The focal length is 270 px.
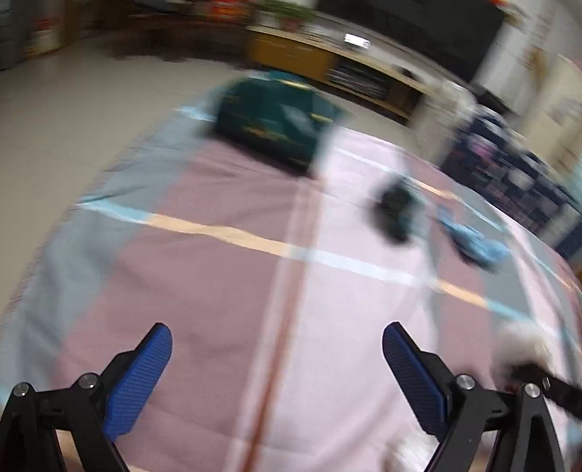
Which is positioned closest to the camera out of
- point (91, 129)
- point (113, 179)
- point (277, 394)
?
point (277, 394)

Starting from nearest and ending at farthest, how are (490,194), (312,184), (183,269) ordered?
(183,269)
(312,184)
(490,194)

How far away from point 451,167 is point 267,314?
157.1 centimetres

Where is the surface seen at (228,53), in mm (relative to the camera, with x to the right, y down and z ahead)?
(-561, -1736, 2095)

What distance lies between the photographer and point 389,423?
0.532 feet

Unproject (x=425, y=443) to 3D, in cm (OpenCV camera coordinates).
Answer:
(11.5, 16.9, 15.5)

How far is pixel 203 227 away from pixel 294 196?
0.346 feet

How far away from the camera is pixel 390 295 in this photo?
244mm

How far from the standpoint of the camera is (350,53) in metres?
1.723

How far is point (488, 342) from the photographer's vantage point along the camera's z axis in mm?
243

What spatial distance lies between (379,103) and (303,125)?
206.2 cm

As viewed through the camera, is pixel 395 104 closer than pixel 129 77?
No

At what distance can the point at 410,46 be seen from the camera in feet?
5.917

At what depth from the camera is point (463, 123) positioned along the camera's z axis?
1154 millimetres

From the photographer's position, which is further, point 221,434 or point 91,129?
point 91,129

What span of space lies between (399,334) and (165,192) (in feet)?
0.779

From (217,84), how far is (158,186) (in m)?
1.762

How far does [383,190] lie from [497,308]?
9.24 inches

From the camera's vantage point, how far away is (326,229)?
27.5 centimetres

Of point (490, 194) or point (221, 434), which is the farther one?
point (490, 194)

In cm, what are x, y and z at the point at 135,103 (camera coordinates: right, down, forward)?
(-89.9, -80.0, 127.7)

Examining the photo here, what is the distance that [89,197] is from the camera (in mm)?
211

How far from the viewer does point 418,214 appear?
279 millimetres
